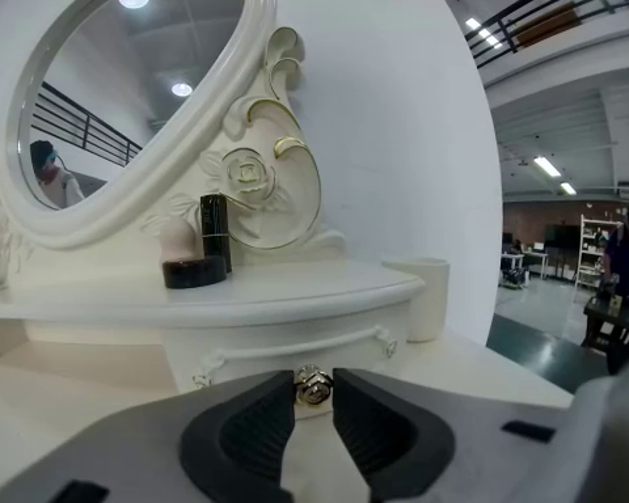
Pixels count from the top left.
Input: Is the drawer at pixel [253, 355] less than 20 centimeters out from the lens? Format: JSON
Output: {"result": true}
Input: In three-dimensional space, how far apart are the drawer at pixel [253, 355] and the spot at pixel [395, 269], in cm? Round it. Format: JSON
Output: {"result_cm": 16}
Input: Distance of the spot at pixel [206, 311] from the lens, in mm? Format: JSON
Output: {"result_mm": 88}
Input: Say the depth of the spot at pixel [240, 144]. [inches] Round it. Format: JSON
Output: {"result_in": 8}
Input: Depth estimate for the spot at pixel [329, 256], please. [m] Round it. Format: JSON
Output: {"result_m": 0.24}
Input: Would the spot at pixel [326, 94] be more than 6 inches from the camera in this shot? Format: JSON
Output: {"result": true}
